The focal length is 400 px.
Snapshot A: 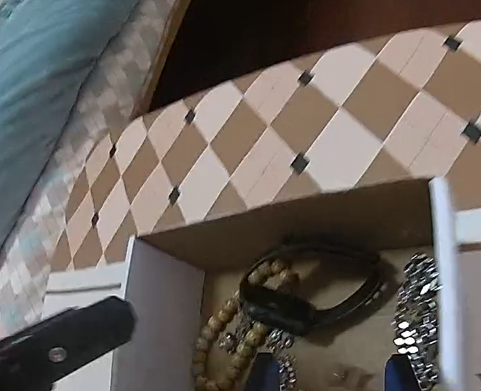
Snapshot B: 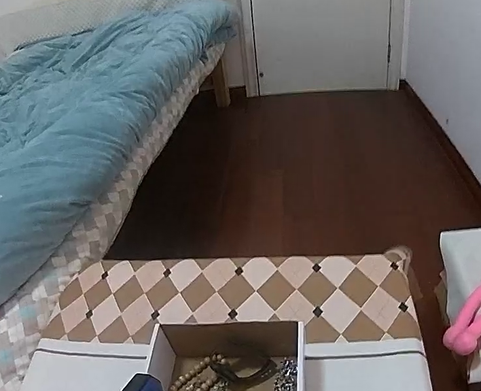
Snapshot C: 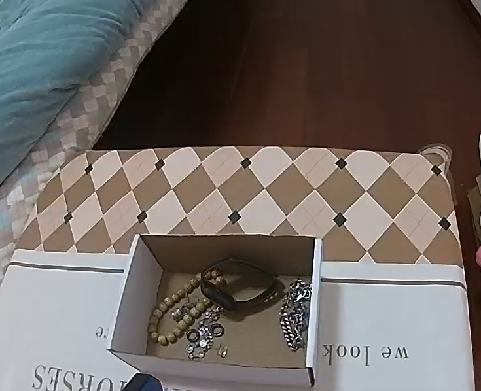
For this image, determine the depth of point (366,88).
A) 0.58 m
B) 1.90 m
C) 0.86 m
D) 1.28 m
D
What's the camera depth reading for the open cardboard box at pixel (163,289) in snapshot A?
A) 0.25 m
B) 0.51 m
A
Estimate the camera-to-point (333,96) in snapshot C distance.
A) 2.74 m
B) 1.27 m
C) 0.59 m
B
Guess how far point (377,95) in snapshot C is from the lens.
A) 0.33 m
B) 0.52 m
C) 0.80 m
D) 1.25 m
D
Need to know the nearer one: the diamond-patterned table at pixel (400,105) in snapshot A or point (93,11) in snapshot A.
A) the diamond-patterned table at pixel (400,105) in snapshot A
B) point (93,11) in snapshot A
A
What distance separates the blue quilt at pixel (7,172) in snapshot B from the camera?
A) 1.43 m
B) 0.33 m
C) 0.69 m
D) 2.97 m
C
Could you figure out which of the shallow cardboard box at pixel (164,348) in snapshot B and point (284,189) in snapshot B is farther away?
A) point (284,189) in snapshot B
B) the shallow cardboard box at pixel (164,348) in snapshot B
A
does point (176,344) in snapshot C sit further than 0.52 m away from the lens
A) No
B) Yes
A
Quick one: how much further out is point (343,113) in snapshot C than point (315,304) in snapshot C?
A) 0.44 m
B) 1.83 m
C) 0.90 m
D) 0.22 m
C
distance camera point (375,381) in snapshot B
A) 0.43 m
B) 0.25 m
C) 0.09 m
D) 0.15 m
A
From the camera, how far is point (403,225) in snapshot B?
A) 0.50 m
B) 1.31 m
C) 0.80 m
B
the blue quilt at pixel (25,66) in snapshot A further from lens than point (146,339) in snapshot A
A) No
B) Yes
B
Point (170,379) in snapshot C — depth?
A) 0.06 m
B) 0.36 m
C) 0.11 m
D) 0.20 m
B
